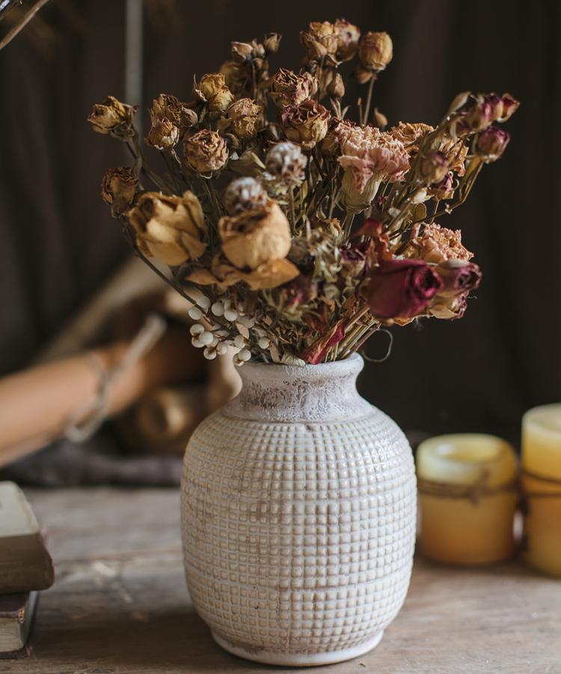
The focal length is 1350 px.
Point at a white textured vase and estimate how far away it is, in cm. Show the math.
Position in the image: (298, 517)
Opposite edges: (293, 665), (302, 368)
Span in the image = √((302 − 293)² + (665 − 368)²) = 297 px
Physical span ≈ 17.1 cm
Depth = focal length × physical span ÷ span in the image = 1350 × 17.1 ÷ 297 = 77.7 cm
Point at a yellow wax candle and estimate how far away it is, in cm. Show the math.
Position in the image: (467, 498)
Opposite edges: (464, 433), (470, 562)
Span in the image = √((470 − 464)² + (562 − 433)²) = 129 px
Physical span ≈ 9.2 cm
Depth = focal length × physical span ÷ span in the image = 1350 × 9.2 ÷ 129 = 96.3 cm
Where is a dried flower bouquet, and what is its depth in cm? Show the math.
Position in the image: (301, 199)
Opposite edges: (103, 190), (456, 205)
Span in the image = √((456 − 103)² + (205 − 190)²) = 353 px
Physical span ≈ 19.7 cm
Depth = focal length × physical span ÷ span in the image = 1350 × 19.7 ÷ 353 = 75.3 cm
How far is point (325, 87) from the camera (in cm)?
80.5
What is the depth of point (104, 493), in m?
1.231
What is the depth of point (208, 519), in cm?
78.5
